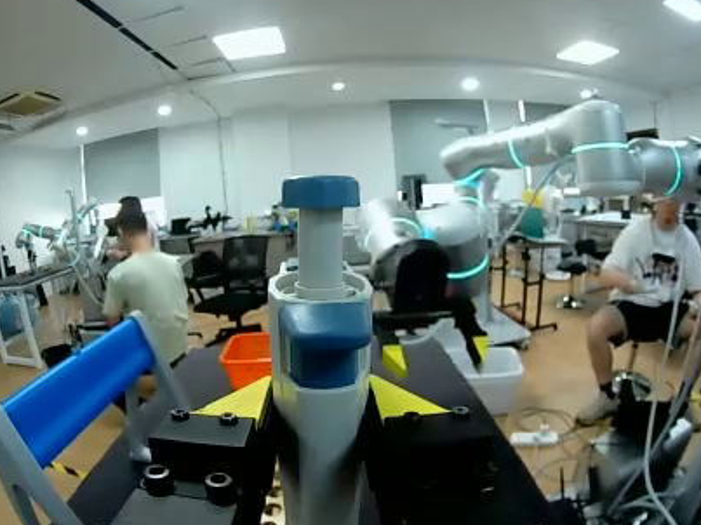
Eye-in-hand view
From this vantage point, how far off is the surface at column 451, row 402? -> About 0.671 metres
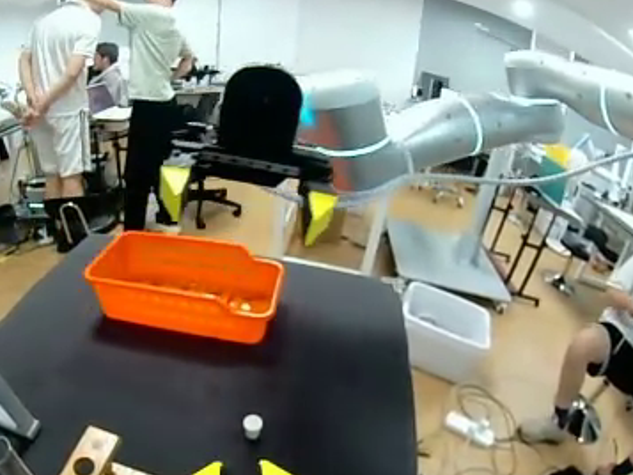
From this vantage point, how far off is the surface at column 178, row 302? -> About 0.493 metres
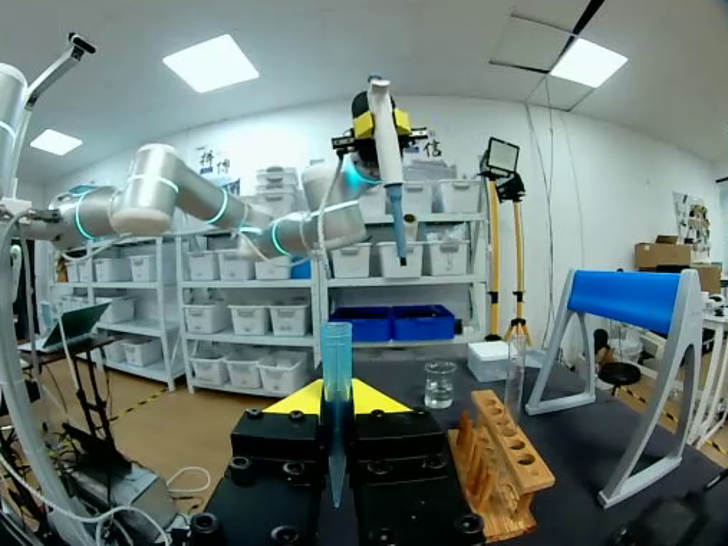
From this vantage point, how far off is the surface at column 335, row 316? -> About 2.262 metres
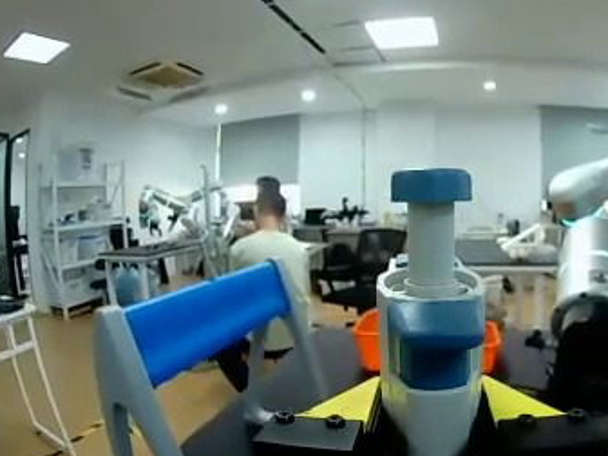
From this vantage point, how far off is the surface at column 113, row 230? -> About 4.857 metres
